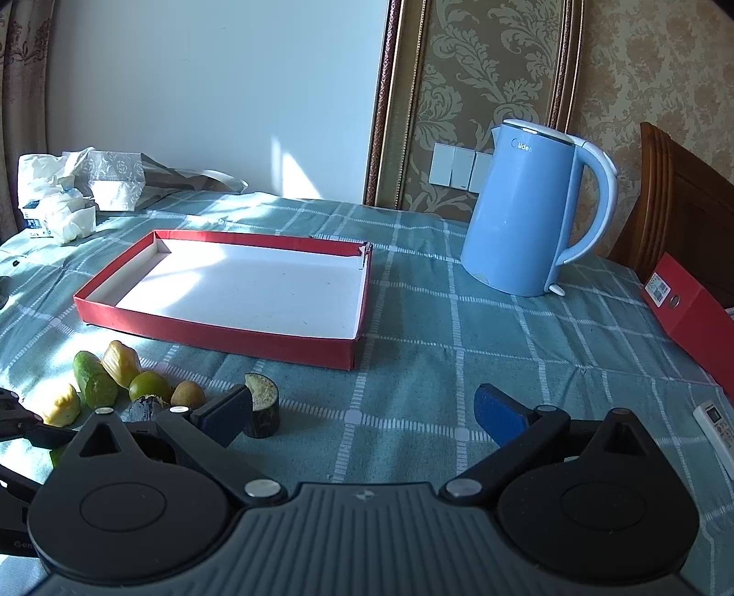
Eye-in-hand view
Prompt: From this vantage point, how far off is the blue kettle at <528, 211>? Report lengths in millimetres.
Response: It's roughly 401 millimetres from the lens.

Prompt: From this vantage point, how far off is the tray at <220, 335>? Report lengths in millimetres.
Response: It's roughly 281 millimetres from the lens.

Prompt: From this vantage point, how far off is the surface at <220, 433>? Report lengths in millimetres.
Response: It's roughly 99 millimetres from the lens.

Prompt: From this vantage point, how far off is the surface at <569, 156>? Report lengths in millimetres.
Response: It's roughly 346 millimetres from the lens.

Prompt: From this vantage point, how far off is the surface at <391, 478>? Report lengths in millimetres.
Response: It's roughly 217 millimetres from the lens.

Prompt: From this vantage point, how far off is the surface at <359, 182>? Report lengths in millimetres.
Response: It's roughly 783 millimetres from the lens.

